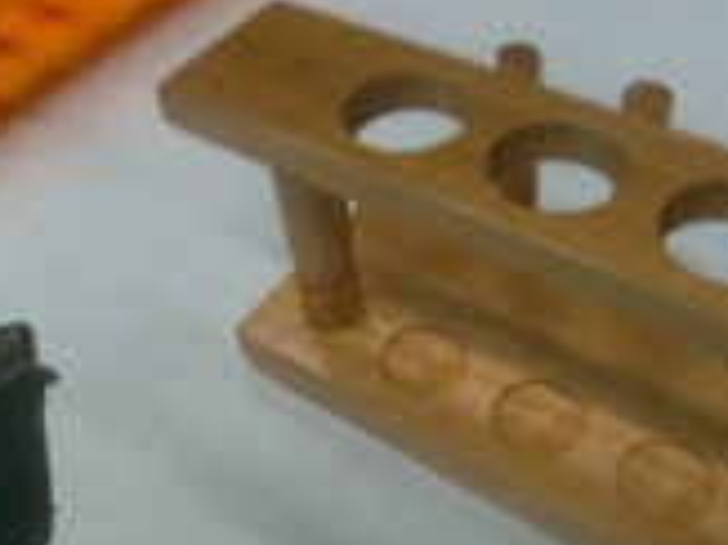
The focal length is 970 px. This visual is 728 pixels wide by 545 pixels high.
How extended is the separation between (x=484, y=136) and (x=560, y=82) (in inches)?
6.21

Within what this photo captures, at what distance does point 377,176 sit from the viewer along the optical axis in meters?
0.159

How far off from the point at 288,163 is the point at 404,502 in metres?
0.084

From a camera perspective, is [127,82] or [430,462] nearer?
[430,462]

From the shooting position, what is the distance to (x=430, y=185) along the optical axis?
0.155 metres

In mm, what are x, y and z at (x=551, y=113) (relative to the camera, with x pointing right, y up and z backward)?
(32, 27, -163)

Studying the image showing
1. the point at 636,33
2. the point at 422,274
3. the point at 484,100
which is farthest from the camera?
the point at 636,33

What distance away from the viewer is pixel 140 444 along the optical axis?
23.3 centimetres

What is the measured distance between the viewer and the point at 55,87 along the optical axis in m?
0.339

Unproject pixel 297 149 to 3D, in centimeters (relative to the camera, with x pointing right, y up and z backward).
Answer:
(-1.1, 2.1, -16.7)

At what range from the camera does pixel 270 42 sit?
188mm

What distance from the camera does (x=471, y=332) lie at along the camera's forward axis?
22.3cm

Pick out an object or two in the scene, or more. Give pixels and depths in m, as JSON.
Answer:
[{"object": "wooden rack", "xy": [636, 221], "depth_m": 0.143}]

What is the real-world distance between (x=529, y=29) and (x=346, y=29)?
15.7 centimetres

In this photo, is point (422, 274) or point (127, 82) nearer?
point (422, 274)

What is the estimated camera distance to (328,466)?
222mm

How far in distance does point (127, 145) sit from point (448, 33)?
0.373ft

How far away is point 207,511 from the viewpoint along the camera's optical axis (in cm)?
21.8
